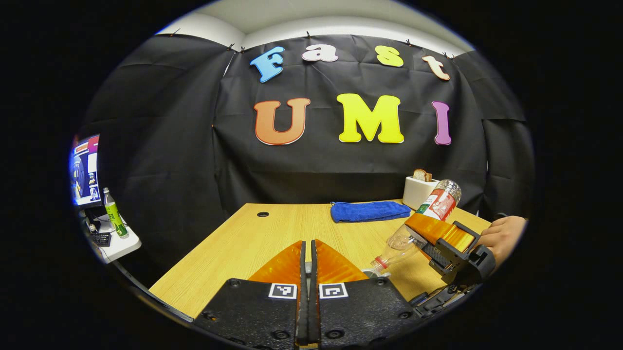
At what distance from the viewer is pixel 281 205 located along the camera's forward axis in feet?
2.458

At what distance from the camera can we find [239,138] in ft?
2.479

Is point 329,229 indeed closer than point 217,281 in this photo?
No

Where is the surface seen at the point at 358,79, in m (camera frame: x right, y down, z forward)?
(0.273, -0.622, 0.664)

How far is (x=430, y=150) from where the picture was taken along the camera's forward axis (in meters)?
0.642

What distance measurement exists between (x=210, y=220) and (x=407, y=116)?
4.115 ft

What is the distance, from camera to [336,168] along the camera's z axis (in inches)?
28.37

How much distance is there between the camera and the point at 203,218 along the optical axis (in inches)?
26.86

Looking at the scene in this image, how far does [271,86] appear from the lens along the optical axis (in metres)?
0.740

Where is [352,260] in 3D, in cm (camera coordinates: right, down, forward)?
(11.0, 23.4, 33.3)

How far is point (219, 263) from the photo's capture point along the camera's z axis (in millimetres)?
283

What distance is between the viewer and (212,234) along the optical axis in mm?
419

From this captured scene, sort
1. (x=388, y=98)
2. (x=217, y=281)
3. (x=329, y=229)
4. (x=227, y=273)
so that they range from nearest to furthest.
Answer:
(x=217, y=281) → (x=227, y=273) → (x=329, y=229) → (x=388, y=98)

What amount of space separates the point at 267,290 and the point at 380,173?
0.746 metres

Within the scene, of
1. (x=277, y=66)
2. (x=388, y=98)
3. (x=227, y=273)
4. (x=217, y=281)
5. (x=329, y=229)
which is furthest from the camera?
(x=277, y=66)

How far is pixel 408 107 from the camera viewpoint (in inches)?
24.94

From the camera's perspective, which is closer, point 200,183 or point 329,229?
point 329,229

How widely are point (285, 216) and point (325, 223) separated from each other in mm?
171

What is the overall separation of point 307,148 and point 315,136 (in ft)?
0.268

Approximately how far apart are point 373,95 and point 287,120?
1.575 feet

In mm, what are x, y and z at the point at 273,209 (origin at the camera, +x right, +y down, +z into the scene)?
(-163, 162, 692)

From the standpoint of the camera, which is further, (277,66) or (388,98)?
(277,66)

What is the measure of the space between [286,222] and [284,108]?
640mm
